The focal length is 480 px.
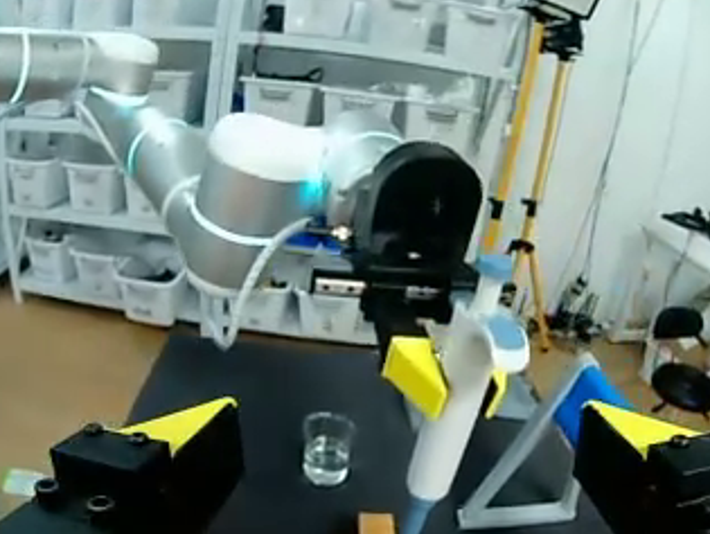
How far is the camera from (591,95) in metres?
2.246

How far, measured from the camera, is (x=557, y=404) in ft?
1.477

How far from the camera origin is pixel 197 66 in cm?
211.1

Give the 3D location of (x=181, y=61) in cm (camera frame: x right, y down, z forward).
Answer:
(-88.6, -99.2, 209.6)

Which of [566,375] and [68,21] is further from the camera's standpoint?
[68,21]

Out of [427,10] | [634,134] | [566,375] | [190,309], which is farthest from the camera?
[634,134]

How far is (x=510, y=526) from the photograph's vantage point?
0.535 metres

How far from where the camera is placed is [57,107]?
5.954ft

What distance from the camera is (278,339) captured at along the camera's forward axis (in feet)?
7.128

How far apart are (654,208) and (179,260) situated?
2723mm

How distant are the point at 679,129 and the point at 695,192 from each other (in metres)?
0.457

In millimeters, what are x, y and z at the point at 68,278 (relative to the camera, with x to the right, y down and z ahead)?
(-1511, 78, 2177)

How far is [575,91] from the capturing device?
7.346 ft

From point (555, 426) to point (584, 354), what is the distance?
14.04 inches

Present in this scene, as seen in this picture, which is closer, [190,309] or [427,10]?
[427,10]

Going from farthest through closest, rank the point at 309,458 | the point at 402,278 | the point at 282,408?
the point at 282,408
the point at 309,458
the point at 402,278

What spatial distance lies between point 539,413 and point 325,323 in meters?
1.677

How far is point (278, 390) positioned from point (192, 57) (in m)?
1.927

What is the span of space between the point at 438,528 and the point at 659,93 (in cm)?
274.1

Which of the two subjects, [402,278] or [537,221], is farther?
[537,221]

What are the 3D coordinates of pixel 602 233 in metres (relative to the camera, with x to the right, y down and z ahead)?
(1.478, -0.193, 2.572)

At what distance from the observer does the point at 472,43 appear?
1697mm

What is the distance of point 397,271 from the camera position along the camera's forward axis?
0.292 meters
